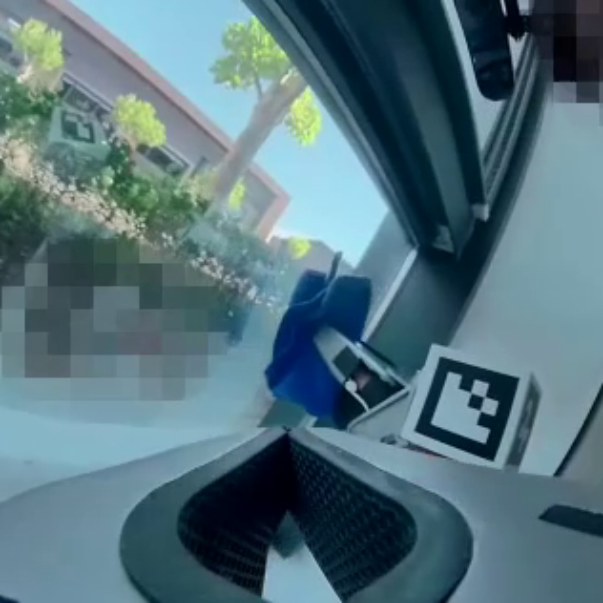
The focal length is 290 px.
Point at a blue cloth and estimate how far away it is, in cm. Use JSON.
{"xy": [296, 376], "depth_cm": 27.1}
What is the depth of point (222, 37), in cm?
19.9
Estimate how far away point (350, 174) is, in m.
0.36
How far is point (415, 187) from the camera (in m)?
0.36
